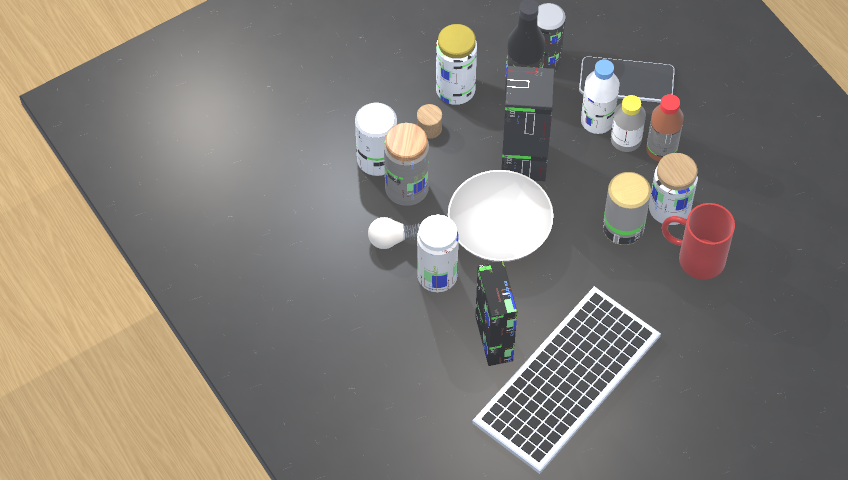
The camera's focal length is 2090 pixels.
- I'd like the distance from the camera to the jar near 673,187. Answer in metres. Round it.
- around 3.2 m
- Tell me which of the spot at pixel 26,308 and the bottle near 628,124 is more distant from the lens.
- the spot at pixel 26,308
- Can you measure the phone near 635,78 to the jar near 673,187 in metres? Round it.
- around 0.3 m
